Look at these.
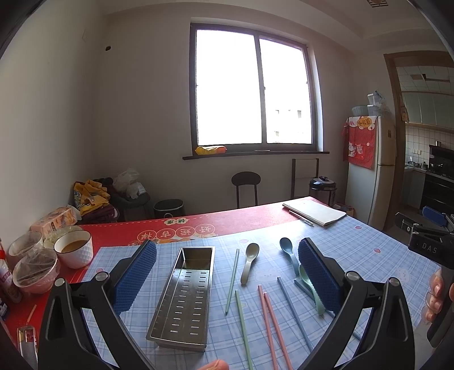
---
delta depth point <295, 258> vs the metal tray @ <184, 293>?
Roughly 0.073 m farther from the camera.

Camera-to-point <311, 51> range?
Roughly 1.445 m from the viewpoint.

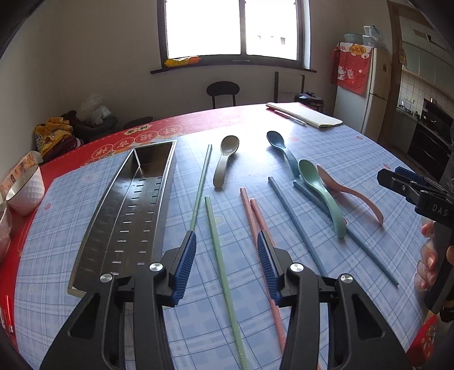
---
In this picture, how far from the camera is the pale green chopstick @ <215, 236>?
I'd estimate 0.194 m.

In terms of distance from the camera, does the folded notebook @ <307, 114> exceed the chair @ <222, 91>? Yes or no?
No.

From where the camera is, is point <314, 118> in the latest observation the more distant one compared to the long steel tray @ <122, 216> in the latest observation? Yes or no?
Yes.

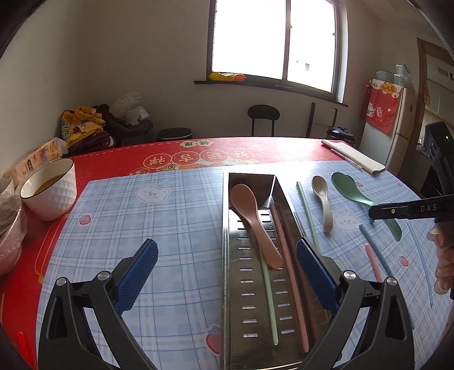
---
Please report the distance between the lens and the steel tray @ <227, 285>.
The depth is 0.132 m.

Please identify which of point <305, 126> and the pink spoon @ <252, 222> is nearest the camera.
The pink spoon @ <252, 222> is closer to the camera.

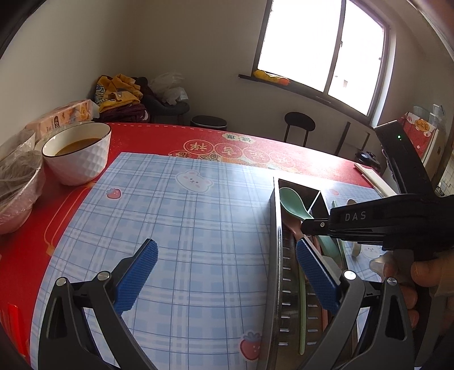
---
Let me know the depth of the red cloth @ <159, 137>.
Roughly 0.421 m.

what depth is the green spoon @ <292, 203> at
Somewhere near 0.250 m.

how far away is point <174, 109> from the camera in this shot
Roughly 0.864 m.

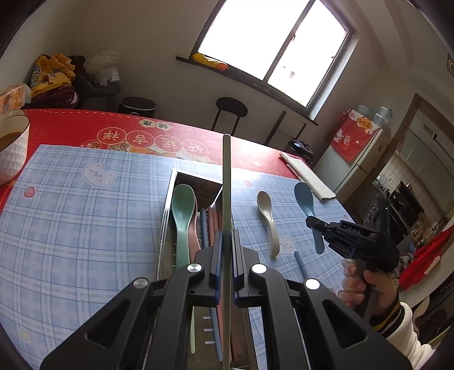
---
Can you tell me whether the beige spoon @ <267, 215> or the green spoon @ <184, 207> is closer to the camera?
The green spoon sits closer.

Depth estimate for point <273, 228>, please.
That's 0.303 m.

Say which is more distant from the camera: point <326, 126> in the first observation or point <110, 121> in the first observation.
The more distant is point <326, 126> in the first observation.

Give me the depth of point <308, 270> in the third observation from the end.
Close to 0.087 m.

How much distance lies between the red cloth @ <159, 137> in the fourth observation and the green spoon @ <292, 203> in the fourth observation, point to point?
Just about 0.360 m.

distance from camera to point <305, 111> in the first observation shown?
1.726 m or so.

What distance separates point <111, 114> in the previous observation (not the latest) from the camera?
Looks like 0.524 m.

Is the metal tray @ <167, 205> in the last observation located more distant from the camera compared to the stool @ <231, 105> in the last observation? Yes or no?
No.

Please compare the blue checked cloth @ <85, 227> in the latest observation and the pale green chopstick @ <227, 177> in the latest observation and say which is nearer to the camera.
the pale green chopstick

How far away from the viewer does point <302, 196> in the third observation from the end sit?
It's roughly 0.306 m from the lens.

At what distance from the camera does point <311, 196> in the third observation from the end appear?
It's 0.311 m away.

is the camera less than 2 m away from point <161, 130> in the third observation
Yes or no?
Yes.

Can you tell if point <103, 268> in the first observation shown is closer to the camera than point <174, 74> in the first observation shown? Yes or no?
Yes.

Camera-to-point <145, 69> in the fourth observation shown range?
It's 0.882 m away.

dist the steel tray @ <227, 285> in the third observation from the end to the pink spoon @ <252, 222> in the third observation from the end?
~0.108 m

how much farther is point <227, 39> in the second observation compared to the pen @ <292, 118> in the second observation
Looks like 0.564 m.

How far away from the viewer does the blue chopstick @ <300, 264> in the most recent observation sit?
Its depth is about 0.280 m.

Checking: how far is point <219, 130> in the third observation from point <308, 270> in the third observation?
1.264 m

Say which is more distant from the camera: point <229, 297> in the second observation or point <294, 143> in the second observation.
I think point <294, 143> in the second observation.

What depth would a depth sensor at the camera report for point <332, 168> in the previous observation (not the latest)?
It's 0.483 m away.

